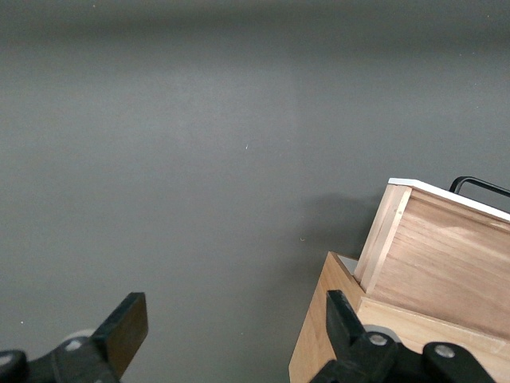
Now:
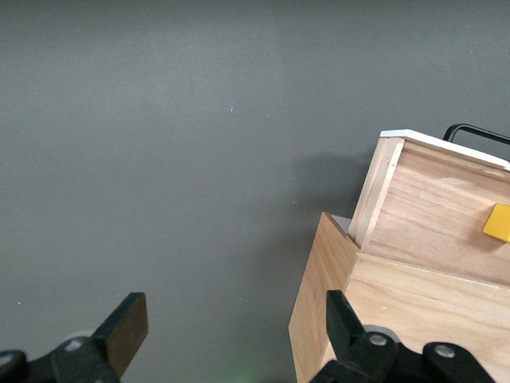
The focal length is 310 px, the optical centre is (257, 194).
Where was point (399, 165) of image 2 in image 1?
[406, 212]
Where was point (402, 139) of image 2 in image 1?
[410, 188]
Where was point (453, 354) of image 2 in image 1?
on the gripper
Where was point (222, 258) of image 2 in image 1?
[227, 290]
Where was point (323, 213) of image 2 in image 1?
[329, 252]
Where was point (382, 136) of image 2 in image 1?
[390, 182]
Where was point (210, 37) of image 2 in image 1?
[231, 80]
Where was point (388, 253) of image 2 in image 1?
[393, 298]
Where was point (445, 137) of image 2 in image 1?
[452, 188]
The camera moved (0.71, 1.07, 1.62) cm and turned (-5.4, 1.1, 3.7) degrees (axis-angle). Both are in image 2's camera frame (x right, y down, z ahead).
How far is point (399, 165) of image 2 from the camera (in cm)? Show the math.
In image 1: (406, 212)
Lens distortion: small
With the camera's turn undone = (406, 212) rotated by (5.4, -1.1, -3.7) degrees = (399, 173)
Disparity in y = 173 − 165 = 8 px, too small to triangulate
Estimated depth ≈ 45.0 cm
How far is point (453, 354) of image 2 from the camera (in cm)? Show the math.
In image 1: it moves with the camera, so can't triangulate
Estimated depth ≈ 9.4 cm
